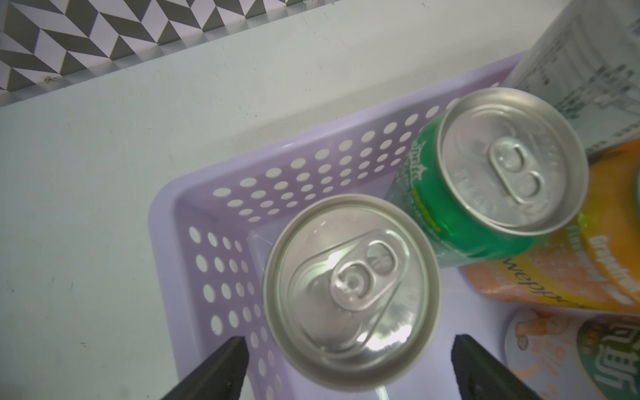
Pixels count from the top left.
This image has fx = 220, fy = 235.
What's the offset between my fingertips and the green can at [490, 185], per axis of my own frame (meters)?
Answer:
Right: 0.05 meters, then up: 0.06 meters, then forward: 0.01 meters
In the direction the gripper is pointing, how far off is the silver can at [578, 68] (meters)?
Answer:
0.03 meters
fingers -> the lavender basket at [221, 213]: lateral, vertical, depth (meters)?
Answer:
Left: 0.07 meters, then up: 0.03 meters, then forward: 0.06 meters
Checking alignment with the silver can at [578, 68]: does the arm go left or right?
Answer:
Right
Please estimate how far the orange can at [581, 271] lies ahead of the gripper tips along its pointing axis. Report lengths in meters.
Answer:
0.01 meters
need to line up on the orange can at [581, 271], how much each way
Report lengths in meters.
Answer:
Right: 0.10 meters, then up: 0.03 meters
in gripper frame, up/down to the silver can at [578, 68] (meters)?
Answer:
Up: 0.10 meters
